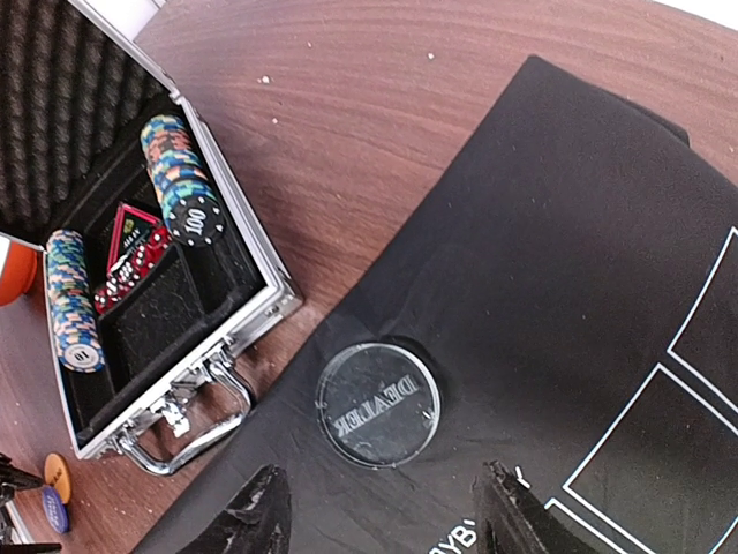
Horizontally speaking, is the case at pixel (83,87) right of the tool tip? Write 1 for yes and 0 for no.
0
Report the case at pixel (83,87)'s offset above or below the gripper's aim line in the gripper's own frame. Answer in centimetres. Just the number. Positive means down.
-13.2
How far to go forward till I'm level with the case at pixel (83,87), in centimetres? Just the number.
19.3
